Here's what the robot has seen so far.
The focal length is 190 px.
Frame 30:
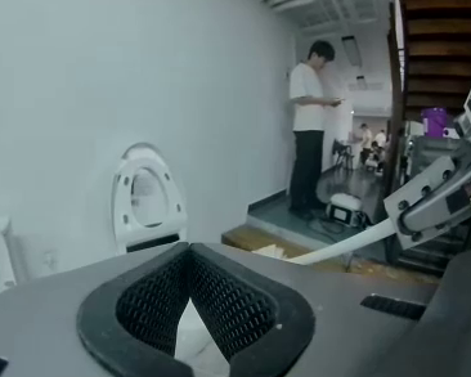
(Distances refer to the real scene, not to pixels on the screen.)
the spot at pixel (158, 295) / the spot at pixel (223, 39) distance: 169 cm
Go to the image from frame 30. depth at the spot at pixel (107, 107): 77 cm
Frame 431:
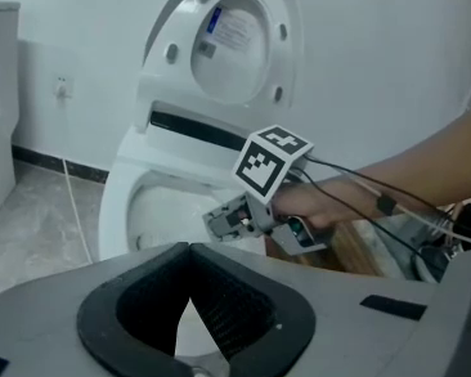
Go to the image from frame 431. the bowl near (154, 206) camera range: 54 cm
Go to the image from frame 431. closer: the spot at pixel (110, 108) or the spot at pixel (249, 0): The spot at pixel (249, 0)
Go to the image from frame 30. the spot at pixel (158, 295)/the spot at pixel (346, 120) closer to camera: The spot at pixel (158, 295)
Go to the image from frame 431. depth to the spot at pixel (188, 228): 61 cm
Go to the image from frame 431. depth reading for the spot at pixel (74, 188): 68 cm
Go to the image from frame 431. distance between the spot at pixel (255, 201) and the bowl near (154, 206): 39 cm
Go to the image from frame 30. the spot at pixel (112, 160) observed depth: 86 cm
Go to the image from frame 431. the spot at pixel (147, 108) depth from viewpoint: 40 cm
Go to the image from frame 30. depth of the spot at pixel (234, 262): 10 cm
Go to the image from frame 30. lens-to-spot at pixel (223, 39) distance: 126 cm
